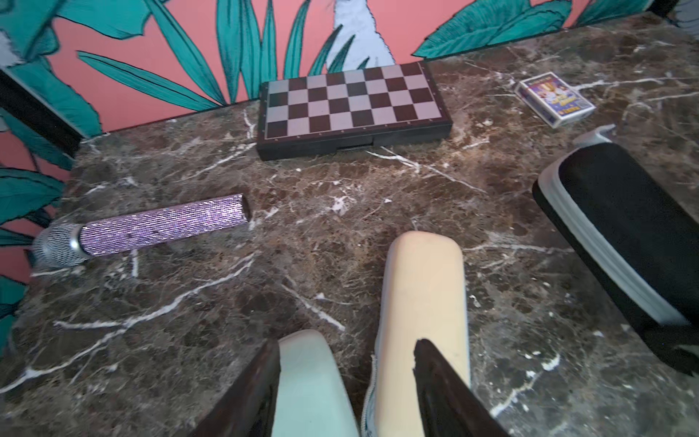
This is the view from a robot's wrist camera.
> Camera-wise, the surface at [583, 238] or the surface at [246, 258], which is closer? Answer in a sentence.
In this photo, of the surface at [583, 238] and the surface at [246, 258], the one closer to the camera is the surface at [583, 238].
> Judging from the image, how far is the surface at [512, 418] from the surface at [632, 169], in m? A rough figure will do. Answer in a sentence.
The vector from the surface at [512, 418] to the surface at [632, 169] has a length of 0.23 m.
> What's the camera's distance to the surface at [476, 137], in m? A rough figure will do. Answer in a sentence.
The range from the camera to the surface at [476, 137] is 0.37 m.
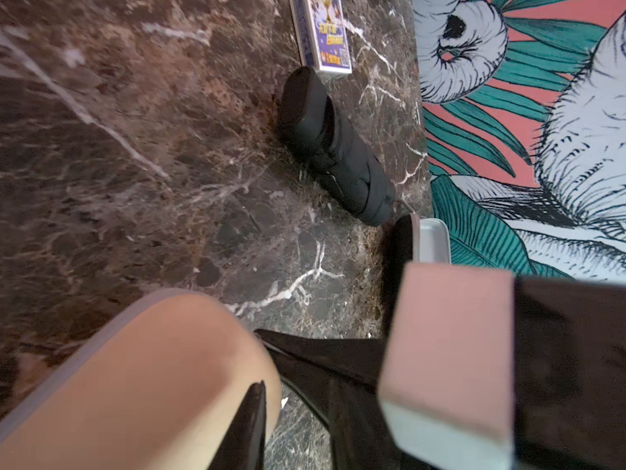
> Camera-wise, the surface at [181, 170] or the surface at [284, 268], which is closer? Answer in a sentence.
In this photo, of the surface at [181, 170] and the surface at [284, 268], the one closer to the camera is the surface at [181, 170].
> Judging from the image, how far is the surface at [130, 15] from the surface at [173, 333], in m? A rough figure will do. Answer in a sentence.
The vector from the surface at [130, 15] to the surface at [173, 333] has a length of 0.15 m.
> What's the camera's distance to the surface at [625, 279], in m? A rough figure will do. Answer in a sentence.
The range from the camera to the surface at [625, 279] is 0.51 m.
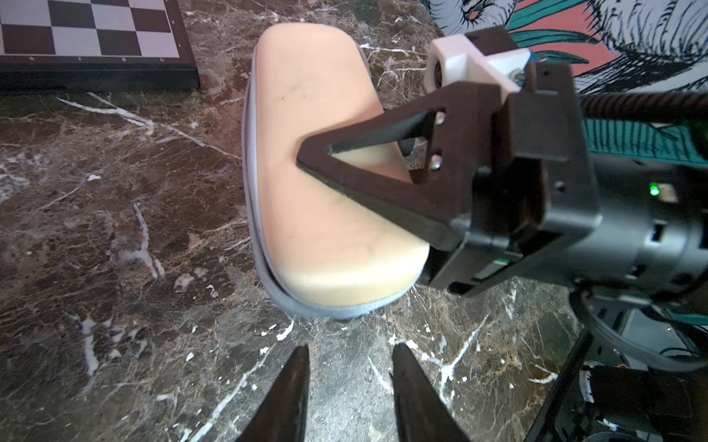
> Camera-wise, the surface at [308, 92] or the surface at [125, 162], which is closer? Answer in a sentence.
In this photo, of the surface at [308, 92] and the surface at [125, 162], the one closer to the camera is the surface at [308, 92].
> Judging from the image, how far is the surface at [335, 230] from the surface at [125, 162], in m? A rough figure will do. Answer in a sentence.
The vector from the surface at [335, 230] to the surface at [125, 162] has a length of 0.26 m.
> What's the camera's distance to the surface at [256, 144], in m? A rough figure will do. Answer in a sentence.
The range from the camera to the surface at [256, 144] is 0.13 m.
